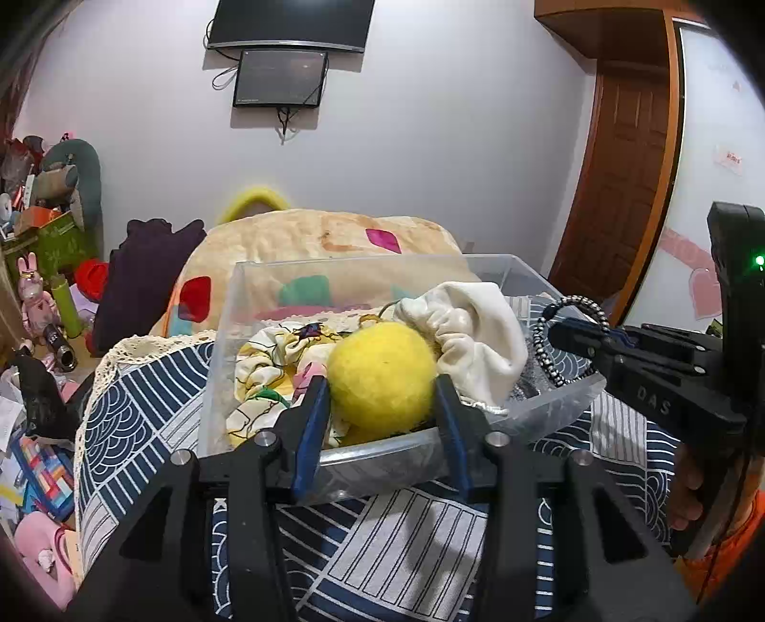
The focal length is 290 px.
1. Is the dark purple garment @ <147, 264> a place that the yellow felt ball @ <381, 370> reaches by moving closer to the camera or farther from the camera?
Farther.
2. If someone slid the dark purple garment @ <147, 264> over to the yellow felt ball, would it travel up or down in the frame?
Down.
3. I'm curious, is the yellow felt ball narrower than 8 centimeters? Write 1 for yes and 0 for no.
1
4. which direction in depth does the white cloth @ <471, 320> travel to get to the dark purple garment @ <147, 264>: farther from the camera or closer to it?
Farther.
